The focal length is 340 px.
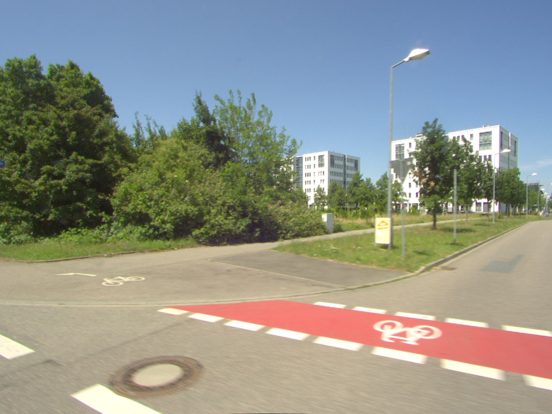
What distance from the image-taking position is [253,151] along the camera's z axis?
23085mm

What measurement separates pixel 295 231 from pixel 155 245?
7.31 meters

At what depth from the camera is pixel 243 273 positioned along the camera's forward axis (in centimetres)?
855

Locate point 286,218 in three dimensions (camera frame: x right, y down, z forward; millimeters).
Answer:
(555, 561, 17584)

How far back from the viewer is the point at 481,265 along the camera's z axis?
34.1 ft

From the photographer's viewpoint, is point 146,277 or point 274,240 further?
point 274,240

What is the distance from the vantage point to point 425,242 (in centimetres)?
1535

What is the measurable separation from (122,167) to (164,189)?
3.80 meters

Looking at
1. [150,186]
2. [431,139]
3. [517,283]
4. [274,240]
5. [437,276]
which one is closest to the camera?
[517,283]

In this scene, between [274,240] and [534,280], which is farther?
[274,240]

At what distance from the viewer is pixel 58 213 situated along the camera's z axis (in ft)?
49.6

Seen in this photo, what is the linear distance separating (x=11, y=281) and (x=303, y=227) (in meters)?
12.7

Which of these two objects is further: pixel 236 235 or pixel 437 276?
pixel 236 235

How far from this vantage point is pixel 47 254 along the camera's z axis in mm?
10010

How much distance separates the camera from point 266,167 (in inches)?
770

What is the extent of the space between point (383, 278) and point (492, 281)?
7.99ft

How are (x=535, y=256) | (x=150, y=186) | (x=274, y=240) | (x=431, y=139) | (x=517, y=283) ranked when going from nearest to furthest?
(x=517, y=283) → (x=535, y=256) → (x=150, y=186) → (x=274, y=240) → (x=431, y=139)

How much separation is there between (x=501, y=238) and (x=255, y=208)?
1525 cm

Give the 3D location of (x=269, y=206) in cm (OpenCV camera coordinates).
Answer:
(-32, -3, 1735)

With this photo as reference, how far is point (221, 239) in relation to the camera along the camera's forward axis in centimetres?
1436

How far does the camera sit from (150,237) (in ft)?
48.3

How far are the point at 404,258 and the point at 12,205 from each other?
1721 centimetres

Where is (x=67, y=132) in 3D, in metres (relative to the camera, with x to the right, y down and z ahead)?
(-9.99, -3.42, 16.02)
